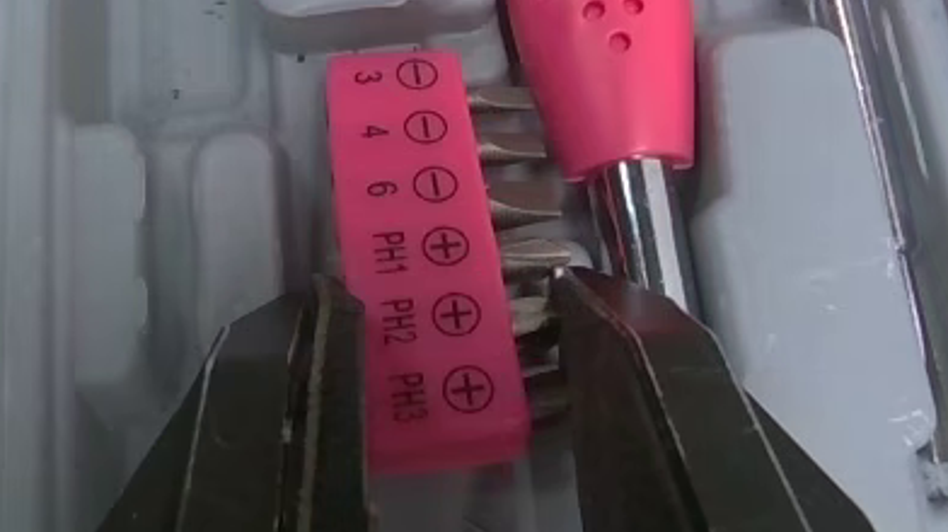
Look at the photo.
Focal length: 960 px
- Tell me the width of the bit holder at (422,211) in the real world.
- I'd put it at 1.7 cm.
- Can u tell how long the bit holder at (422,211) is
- It's about 4.8 cm long.
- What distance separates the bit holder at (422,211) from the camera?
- The camera is 10.4 cm from the bit holder at (422,211).
